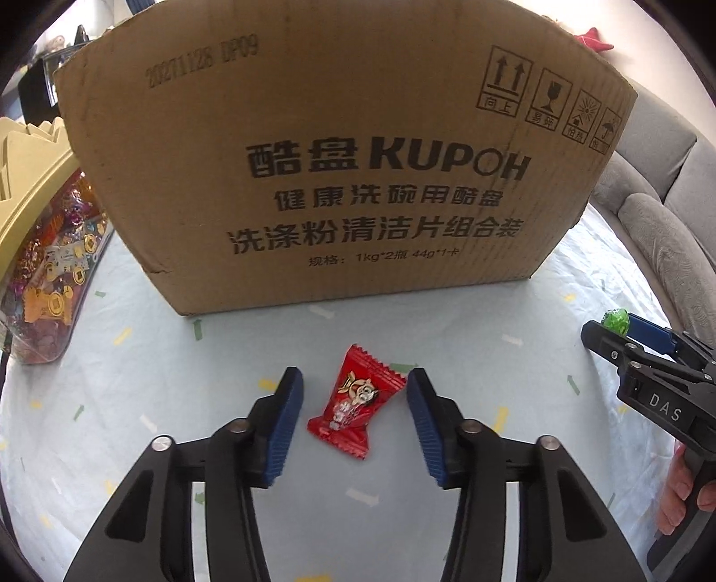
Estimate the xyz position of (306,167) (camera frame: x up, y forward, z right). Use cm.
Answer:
(4.3, 7.9, -1.5)

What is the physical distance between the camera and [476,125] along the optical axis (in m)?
0.07

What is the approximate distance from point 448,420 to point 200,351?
0.409 feet

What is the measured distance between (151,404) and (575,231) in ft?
1.22

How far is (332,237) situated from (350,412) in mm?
70

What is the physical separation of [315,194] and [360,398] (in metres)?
0.08

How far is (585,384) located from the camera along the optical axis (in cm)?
12.3

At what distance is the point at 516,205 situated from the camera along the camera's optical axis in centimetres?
10.3

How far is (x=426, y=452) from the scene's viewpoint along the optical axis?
0.273 ft

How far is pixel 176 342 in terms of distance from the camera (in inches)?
5.21

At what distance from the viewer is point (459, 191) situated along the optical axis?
9.4cm

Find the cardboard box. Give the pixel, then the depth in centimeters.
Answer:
(340, 148), 7.4 centimeters

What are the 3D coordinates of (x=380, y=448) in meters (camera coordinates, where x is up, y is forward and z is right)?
(-0.063, 0.109, 0.011)

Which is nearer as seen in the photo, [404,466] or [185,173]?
[185,173]

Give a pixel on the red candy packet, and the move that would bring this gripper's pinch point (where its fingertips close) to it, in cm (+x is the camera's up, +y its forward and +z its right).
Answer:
(355, 400), offset (-0.4, -2.4, 0.0)

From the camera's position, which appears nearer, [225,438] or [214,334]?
[225,438]

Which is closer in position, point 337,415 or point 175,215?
point 175,215

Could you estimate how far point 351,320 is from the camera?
0.477 ft

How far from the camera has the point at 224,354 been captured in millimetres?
131
